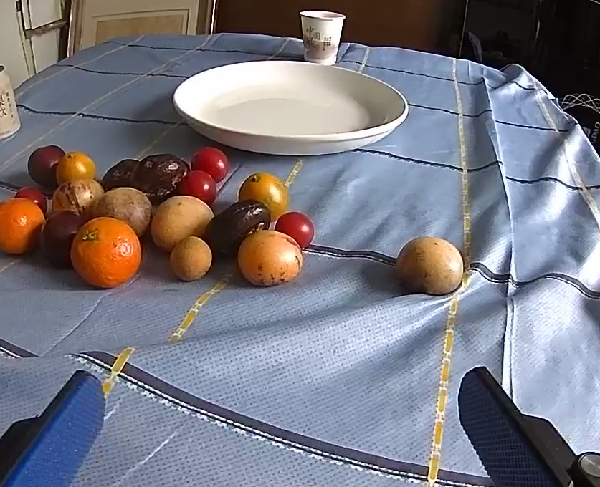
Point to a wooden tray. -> Not in view.
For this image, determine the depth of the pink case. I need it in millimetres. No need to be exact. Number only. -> Can't see any pink case.
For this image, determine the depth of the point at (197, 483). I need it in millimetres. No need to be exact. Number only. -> 162
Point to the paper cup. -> (321, 35)
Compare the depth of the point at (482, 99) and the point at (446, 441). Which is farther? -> point at (482, 99)
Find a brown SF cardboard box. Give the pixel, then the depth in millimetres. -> No brown SF cardboard box visible.
